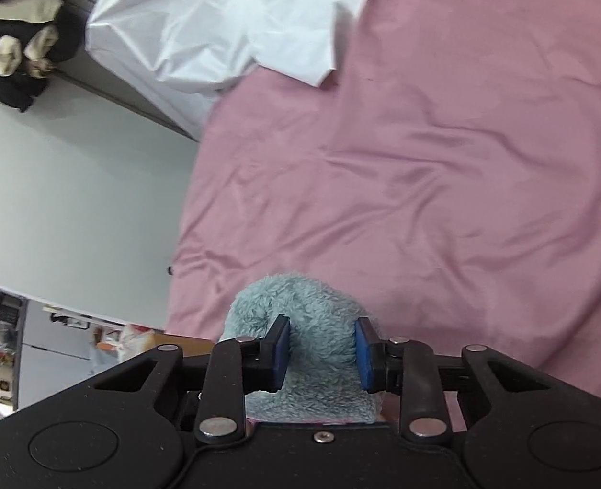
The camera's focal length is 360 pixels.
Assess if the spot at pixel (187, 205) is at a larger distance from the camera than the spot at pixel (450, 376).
Yep.
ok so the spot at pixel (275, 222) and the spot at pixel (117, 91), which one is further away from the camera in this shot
The spot at pixel (117, 91).
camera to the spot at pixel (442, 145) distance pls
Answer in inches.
9.5 inches.
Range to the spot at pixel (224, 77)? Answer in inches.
23.1 inches.
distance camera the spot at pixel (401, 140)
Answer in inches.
10.9 inches.
